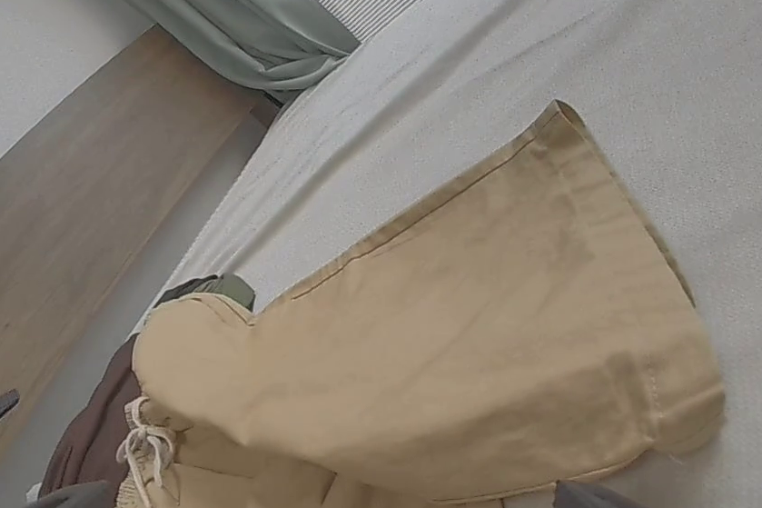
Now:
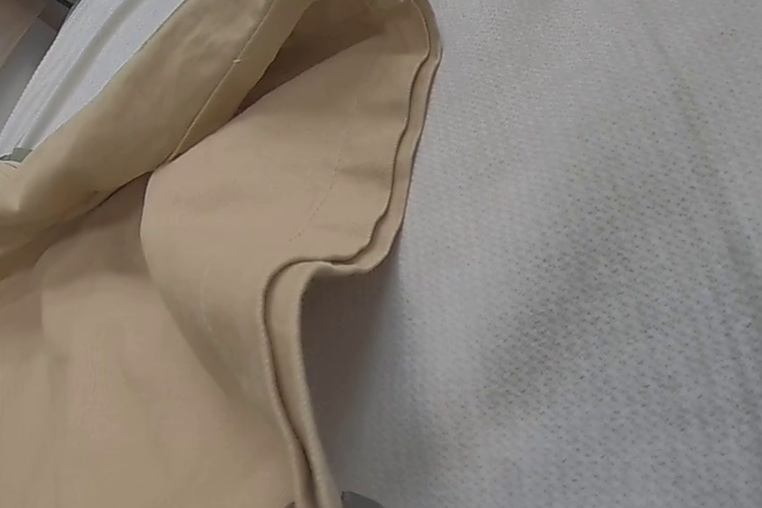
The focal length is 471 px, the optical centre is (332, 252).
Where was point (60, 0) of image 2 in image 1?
[272, 99]
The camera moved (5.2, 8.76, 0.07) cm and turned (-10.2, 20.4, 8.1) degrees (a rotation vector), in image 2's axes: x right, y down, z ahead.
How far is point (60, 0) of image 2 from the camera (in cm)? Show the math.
In image 1: (272, 99)
Lens distortion: too large to triangulate
Depth by eye ≈ 113.9 cm
